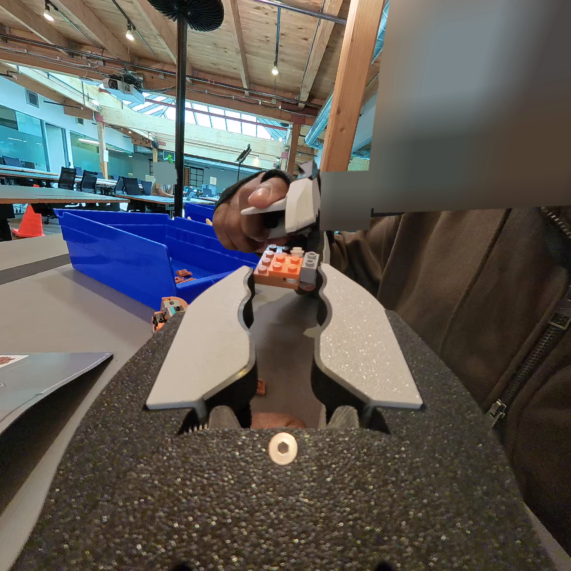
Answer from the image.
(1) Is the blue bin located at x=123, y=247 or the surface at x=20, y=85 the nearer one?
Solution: the blue bin located at x=123, y=247
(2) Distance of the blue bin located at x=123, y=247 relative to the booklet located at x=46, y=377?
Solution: roughly 7.9 inches
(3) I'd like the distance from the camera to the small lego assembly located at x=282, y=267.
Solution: roughly 5.0 inches
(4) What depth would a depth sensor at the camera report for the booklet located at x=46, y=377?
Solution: roughly 7.0 inches
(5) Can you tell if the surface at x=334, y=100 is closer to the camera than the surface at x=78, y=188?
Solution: yep
